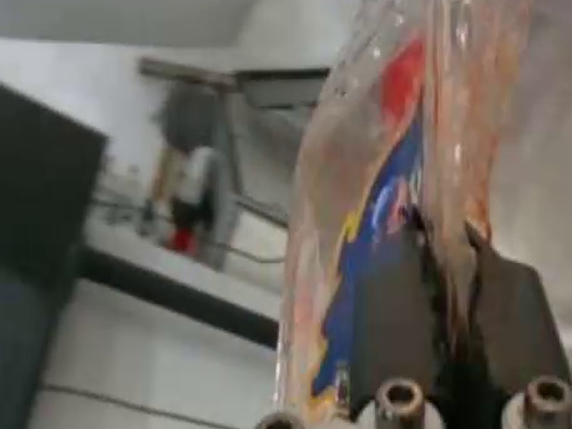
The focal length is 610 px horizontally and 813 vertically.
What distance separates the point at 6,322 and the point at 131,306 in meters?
0.439

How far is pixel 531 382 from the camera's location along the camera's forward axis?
0.298ft

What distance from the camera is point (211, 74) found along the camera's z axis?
8.950 ft

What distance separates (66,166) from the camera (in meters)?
1.359

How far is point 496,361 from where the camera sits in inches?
3.86

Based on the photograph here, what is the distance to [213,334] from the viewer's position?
1.480m

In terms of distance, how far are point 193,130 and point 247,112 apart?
0.881ft

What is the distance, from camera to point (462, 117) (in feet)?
0.438

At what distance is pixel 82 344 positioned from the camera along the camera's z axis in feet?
4.101

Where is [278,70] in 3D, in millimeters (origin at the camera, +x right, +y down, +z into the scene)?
(-21, -487, 2814)

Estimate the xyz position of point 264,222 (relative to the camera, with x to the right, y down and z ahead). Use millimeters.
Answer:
(-56, 21, 1890)

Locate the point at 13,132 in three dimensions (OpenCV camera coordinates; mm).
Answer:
(-553, -124, 1359)

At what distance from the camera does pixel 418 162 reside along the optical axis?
13.8 cm

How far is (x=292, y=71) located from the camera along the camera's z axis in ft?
9.258

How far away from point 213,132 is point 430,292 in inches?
91.89

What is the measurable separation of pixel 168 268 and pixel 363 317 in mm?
1383

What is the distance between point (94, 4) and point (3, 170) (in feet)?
1.454
